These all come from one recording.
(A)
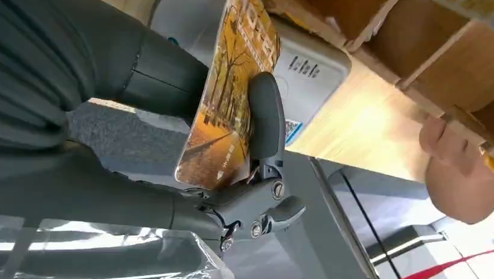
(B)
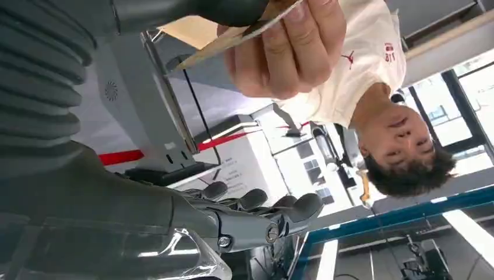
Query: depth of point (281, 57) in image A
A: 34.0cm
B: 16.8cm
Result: B
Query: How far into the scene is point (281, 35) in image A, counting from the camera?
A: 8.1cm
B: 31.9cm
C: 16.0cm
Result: C
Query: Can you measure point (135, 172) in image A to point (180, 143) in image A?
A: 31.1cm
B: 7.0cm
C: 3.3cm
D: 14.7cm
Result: A
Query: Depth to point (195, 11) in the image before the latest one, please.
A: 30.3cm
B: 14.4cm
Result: B
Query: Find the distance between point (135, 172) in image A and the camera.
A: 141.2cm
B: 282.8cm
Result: A
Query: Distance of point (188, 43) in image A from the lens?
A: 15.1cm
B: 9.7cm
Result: A
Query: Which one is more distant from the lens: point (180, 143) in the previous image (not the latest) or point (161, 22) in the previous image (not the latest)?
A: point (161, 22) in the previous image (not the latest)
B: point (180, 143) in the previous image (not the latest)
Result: B
